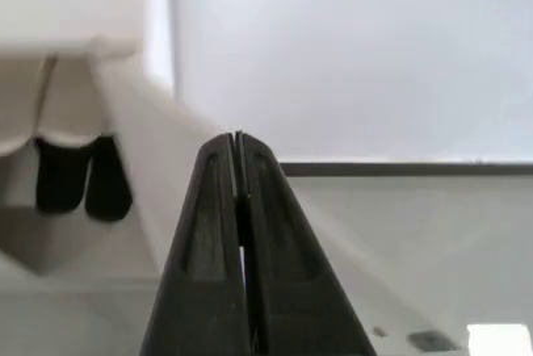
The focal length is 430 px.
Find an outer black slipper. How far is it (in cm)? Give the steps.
Location: (64, 160)
Endpoints: (38, 176), (85, 176)
Size in the image = 85 - 38 = 47 px
Actual size: about 7.5 cm
Distance = focal length * actual size / size in the image = 430 * 7.5 / 47 = 68.6 cm
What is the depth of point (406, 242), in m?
1.014
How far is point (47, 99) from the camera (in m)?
0.482
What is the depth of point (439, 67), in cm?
74.4
